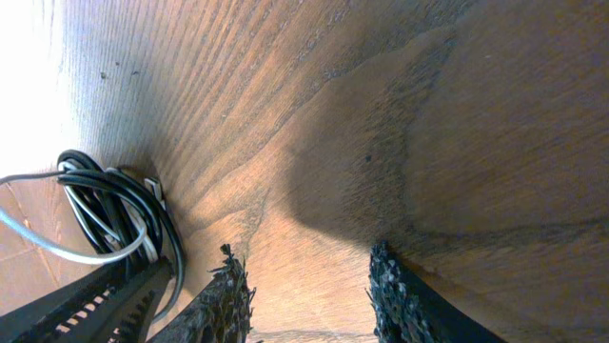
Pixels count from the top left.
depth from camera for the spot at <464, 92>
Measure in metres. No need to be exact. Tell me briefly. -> 0.07m or so.
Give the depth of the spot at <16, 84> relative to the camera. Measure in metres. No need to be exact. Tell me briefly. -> Depth: 0.36m.
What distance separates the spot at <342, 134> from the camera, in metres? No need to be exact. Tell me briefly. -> It's about 0.09m away.
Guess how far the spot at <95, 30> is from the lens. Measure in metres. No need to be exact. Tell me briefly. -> It's 0.17m away.
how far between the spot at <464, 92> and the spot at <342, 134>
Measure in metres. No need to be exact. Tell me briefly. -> roughly 0.03m
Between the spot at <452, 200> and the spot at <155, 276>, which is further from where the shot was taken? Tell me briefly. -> Farther: the spot at <155, 276>
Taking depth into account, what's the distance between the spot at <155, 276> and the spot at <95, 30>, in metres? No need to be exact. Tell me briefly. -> roughly 0.15m
